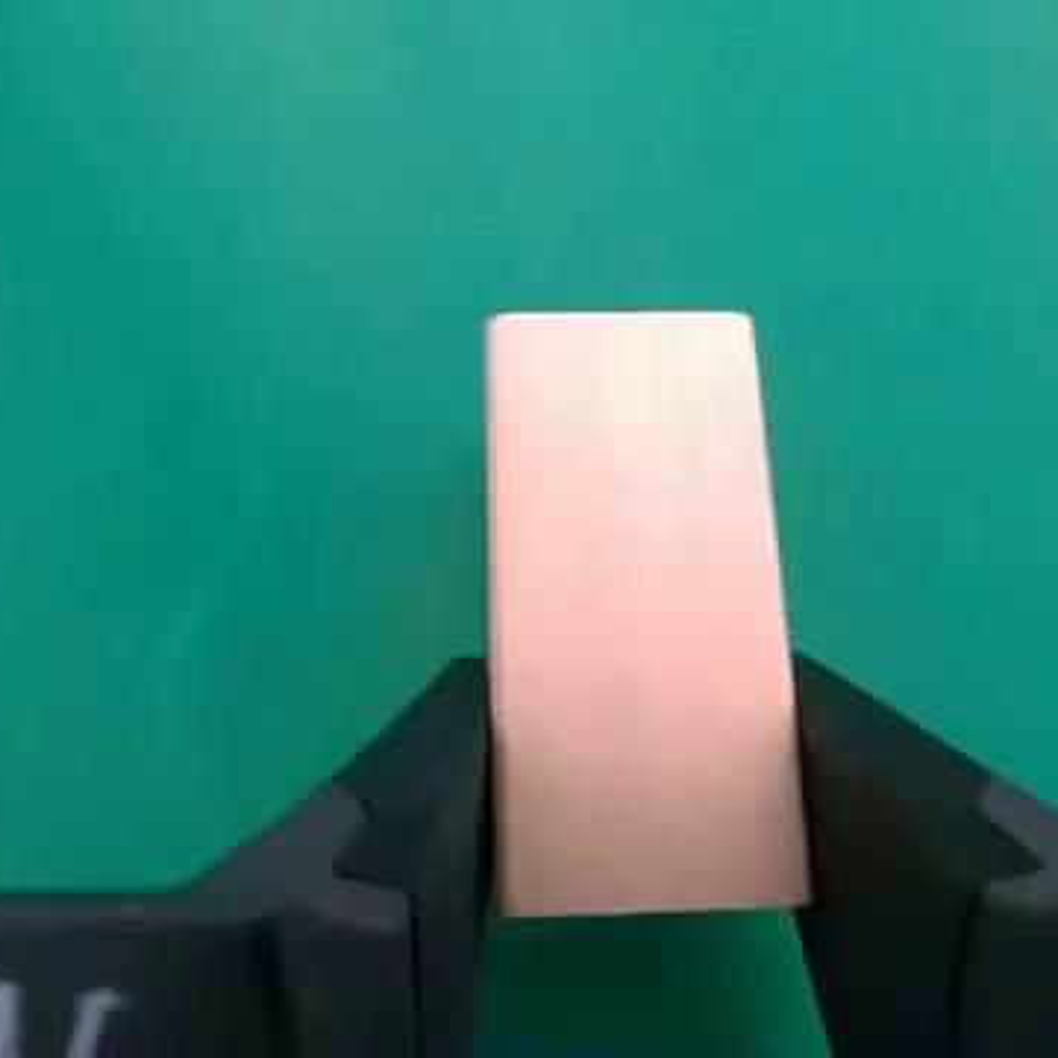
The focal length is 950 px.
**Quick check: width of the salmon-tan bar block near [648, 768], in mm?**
28 mm

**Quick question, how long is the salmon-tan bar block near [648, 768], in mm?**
61 mm

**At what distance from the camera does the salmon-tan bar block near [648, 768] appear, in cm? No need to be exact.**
9 cm

